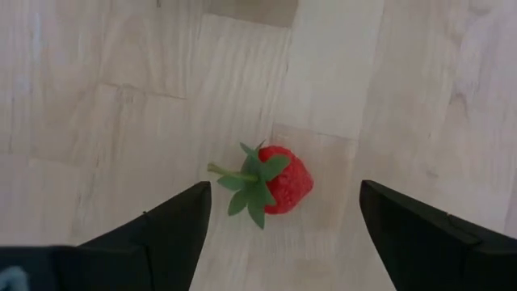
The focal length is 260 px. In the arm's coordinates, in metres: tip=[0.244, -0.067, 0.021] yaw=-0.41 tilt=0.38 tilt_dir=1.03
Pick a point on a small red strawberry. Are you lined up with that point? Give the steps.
Small red strawberry: pixel (271, 183)
Spot straight below the gripper: (283, 189)
Gap right in the picture ~ -0.005 m
Gap up in the picture ~ 0.003 m
Picture right, in the arm's axes = (cos(yaw), sin(yaw)) = (cos(-0.41), sin(-0.41)) = (0.917, -0.399)
Picture up, in the arm's axes = (-sin(yaw), cos(yaw)) = (0.399, 0.917)
Move = gap right * picture right + gap up * picture up = -0.005 * (0.917, -0.399) + 0.003 * (0.399, 0.917) = (-0.003, 0.005) m
Target = tip + move = (0.244, -0.067) + (-0.003, 0.005) = (0.241, -0.062) m
Distance to move = sqrt((-0.003)**2 + 0.005**2) = 0.006 m
Lined up (within 0.02 m)? 0.006 < 0.02, so yes
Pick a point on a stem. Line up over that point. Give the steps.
Stem: pixel (214, 168)
Spot straight below the gripper: (283, 189)
Gap right in the picture ~ -0.033 m
Gap up in the picture ~ 0.008 m
Picture right, in the arm's axes = (cos(yaw), sin(yaw)) = (cos(-0.41), sin(-0.41)) = (0.917, -0.399)
Picture up, in the arm's axes = (-sin(yaw), cos(yaw)) = (0.399, 0.917)
Move = gap right * picture right + gap up * picture up = -0.033 * (0.917, -0.399) + 0.008 * (0.399, 0.917) = (-0.027, 0.021) m
Target = tip + move = (0.244, -0.067) + (-0.027, 0.021) = (0.217, -0.046) m
Distance to move = sqrt((-0.027)**2 + 0.021**2) = 0.034 m
Lined up before the move (within 0.02 m)? 0.034 >= 0.02, so no
